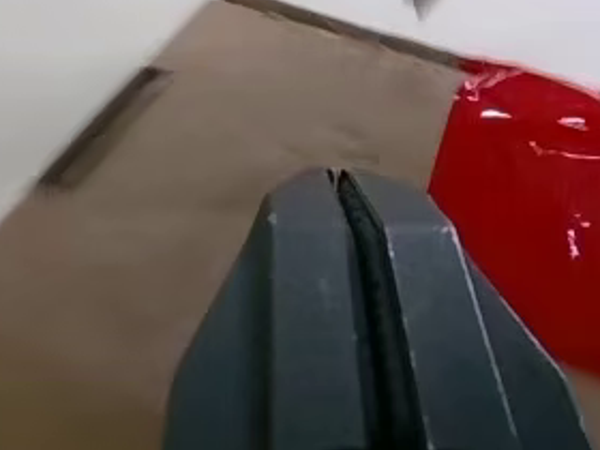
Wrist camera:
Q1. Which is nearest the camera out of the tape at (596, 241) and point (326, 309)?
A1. Point (326, 309) is closer to the camera.

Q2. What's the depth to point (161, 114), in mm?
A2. Its depth is about 133 mm.

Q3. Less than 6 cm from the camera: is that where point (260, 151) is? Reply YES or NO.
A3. NO

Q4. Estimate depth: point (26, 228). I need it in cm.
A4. Somewhere near 11.0 cm.

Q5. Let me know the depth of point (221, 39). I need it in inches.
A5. That's 5.9 in.

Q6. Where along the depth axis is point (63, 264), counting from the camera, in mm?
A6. Approximately 105 mm.

